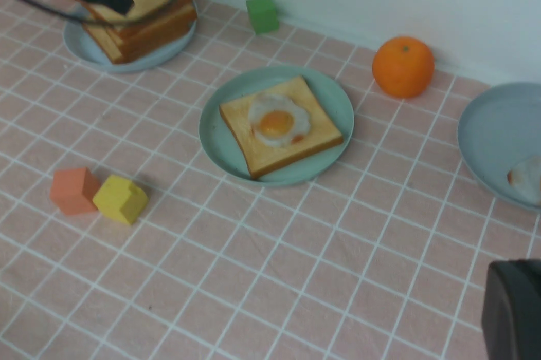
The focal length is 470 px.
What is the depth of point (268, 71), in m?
0.614
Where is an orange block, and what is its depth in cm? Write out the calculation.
Location: (74, 187)
Endpoints: (72, 169), (77, 213)
Size in pixels = √((77 − 72)² + (213 − 169)²) = 44 px
Actual size ≈ 4.8 cm
Distance from the camera = focal length × actual size / size in pixels = 470 × 4.8 / 44 = 51.3 cm
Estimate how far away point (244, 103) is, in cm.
57.8
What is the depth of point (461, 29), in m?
0.587
